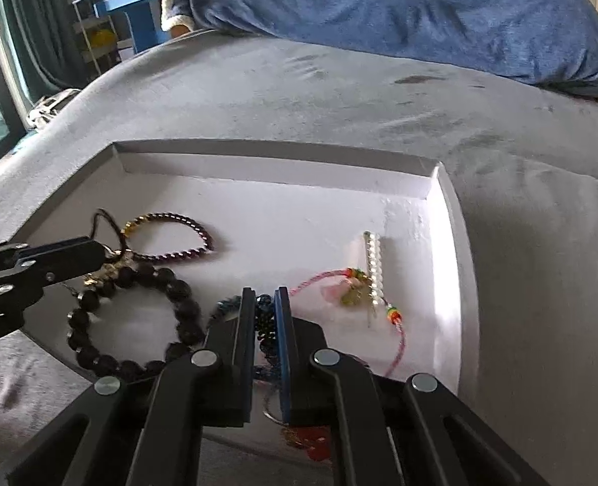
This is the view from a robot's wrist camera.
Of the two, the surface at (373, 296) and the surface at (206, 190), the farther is the surface at (206, 190).
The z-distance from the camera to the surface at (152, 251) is 20 cm.
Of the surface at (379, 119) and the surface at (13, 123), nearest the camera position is the surface at (379, 119).
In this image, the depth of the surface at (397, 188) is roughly 22 cm.
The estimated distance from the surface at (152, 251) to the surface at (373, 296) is 15 cm.
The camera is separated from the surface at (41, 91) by 118 cm.
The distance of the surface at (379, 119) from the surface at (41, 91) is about 193 cm.
